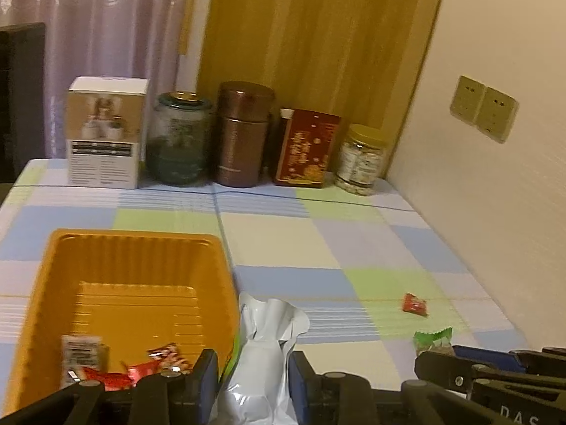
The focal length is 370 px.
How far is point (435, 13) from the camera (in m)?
0.641
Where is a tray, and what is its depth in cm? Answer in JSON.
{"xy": [144, 291], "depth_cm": 45.7}
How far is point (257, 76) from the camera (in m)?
0.690
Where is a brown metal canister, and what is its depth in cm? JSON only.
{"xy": [243, 104], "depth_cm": 63.4}
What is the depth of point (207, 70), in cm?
66.0
